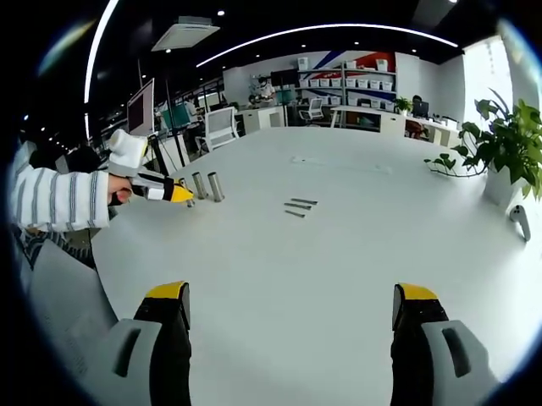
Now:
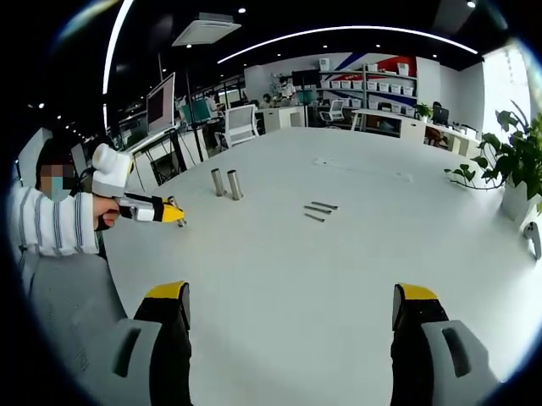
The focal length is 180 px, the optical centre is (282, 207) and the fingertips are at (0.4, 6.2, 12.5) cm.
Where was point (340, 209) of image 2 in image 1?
[319, 204]
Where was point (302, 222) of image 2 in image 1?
[284, 220]
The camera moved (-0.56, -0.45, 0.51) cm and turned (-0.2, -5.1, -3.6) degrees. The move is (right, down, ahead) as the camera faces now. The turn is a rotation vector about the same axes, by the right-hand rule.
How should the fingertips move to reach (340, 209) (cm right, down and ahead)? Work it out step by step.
Same point in image 1: (319, 204)
Lens distortion: small
With the camera's turn undone = (319, 204) rotated by (0.2, 5.1, 3.6) degrees = (336, 206)
Parallax in x = 336 - 340 = -4 px, too small to triangulate
Depth by eye ≈ 32.0 cm
Right of the camera ≈ 10.5 cm
Down from the camera ≈ 0.4 cm
From the fingertips = (right, down, depth) - fingertips = (10.5, 0.4, 32.0) - (0.4, 6.2, 12.5) = (10.1, -5.8, 19.5) cm
Would closing now pinch that exact spot? no
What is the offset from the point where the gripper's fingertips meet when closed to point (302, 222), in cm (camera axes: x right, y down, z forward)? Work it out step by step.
Same point in image 1: (284, 220)
Lens distortion: small
With the camera's turn undone = (284, 220) rotated by (0.2, 5.1, 3.6) degrees = (299, 220)
Parallax in x = 299 - 302 = -3 px, too small to triangulate
Depth by eye ≈ 30.1 cm
Right of the camera = (x - centre x) * depth / focal length = (302 - 282) * 30.1 / 180 = 3.3 cm
Down from the camera = (y - centre y) * depth / focal length = (222 - 207) * 30.1 / 180 = 2.5 cm
From the fingertips = (right, down, depth) - fingertips = (3.3, 2.5, 30.1) - (0.4, 6.2, 12.5) = (2.9, -3.7, 17.6) cm
Would closing now pinch that exact spot? no
